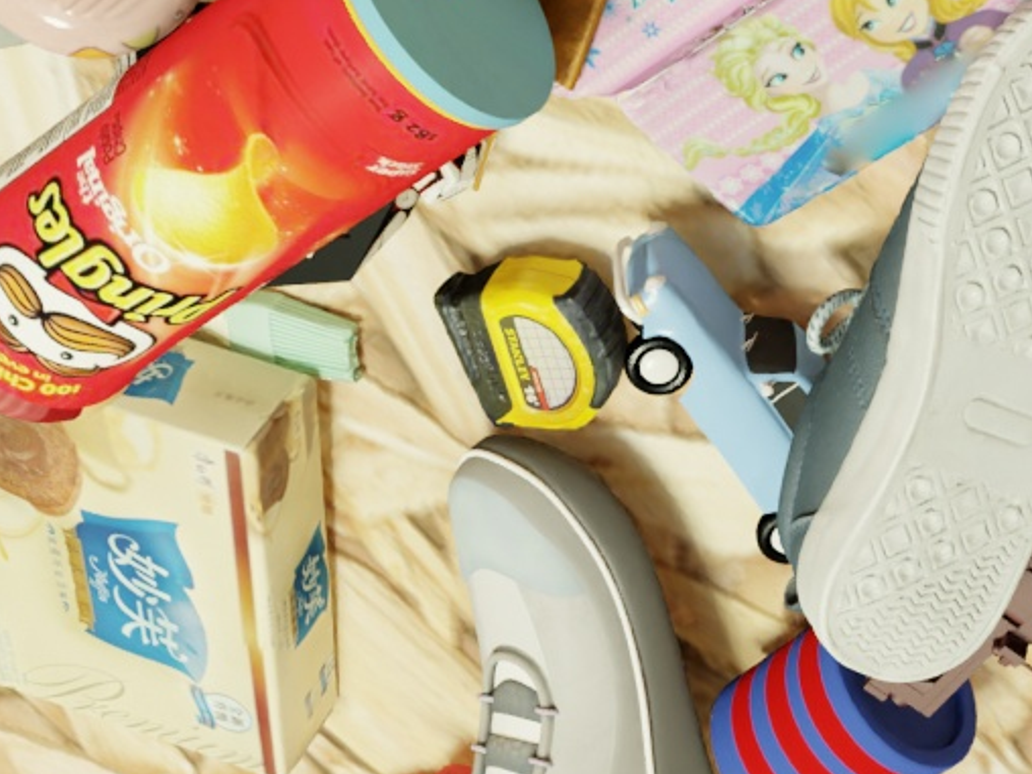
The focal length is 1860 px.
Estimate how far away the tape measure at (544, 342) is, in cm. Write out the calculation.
Edge pixels: (449, 336), (628, 336)
True size ≈ 6.7 cm
Apparent size = 628 − 449 = 179 px
Depth = focal length × true size / apparent size = 1860 × 6.7 / 179 = 69.6 cm
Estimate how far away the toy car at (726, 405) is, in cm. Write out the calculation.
Edge pixels: (631, 237), (787, 558)
True size ≈ 12.8 cm
Apparent size = √((787 − 631)² + (558 − 237)²) = 357 px
Depth = focal length × true size / apparent size = 1860 × 12.8 / 357 = 66.7 cm
